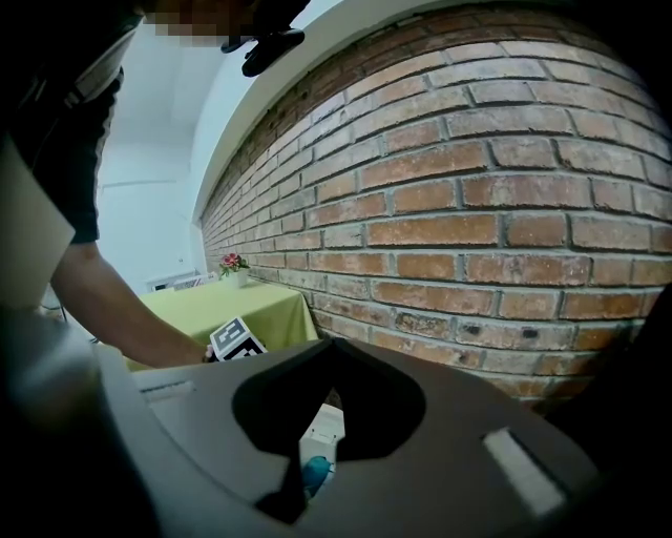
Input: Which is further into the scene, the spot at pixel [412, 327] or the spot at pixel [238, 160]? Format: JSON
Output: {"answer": "spot at pixel [238, 160]"}
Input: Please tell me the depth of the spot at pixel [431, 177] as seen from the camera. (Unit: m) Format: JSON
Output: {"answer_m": 0.224}
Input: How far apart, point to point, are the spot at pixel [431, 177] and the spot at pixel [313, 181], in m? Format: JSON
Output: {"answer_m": 0.282}
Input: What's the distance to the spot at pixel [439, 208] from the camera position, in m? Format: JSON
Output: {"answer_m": 0.228}
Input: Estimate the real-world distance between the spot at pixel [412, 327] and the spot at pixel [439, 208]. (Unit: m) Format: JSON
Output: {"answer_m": 0.229}
